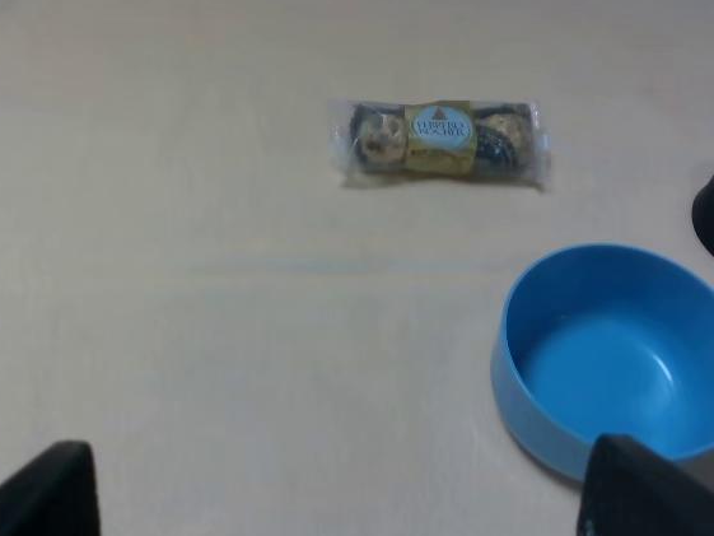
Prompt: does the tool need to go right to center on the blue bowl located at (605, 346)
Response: yes

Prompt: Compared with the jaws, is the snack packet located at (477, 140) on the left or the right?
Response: right

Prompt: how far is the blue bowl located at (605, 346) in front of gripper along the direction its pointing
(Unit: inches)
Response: 10.0

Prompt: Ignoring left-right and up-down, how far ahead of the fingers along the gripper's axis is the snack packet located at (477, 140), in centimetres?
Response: 33.0

